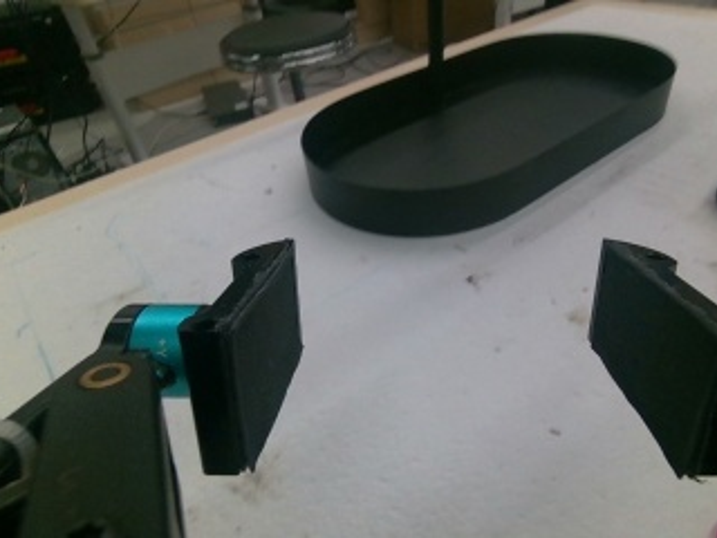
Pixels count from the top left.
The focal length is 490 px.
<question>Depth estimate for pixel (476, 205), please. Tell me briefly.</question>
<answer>The camera depth at pixel (476, 205) is 25.1 cm.</answer>
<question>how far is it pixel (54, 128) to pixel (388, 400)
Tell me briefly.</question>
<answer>Going straight from pixel (54, 128) to pixel (388, 400) covers 257.9 cm.</answer>
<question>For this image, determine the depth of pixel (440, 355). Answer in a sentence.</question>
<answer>Relative to the camera, pixel (440, 355) sits at a depth of 19.9 cm.</answer>
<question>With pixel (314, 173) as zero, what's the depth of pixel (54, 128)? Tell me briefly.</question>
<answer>Depth-wise, pixel (54, 128) exceeds pixel (314, 173) by 199.8 cm.</answer>
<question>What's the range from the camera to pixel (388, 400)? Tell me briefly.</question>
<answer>The camera sees pixel (388, 400) at a depth of 18.7 cm.</answer>
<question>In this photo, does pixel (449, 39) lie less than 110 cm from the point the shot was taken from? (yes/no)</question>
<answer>No.</answer>
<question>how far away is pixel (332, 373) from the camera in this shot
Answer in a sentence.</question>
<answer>In this image, the depth of pixel (332, 373) is roughly 20.1 cm.</answer>
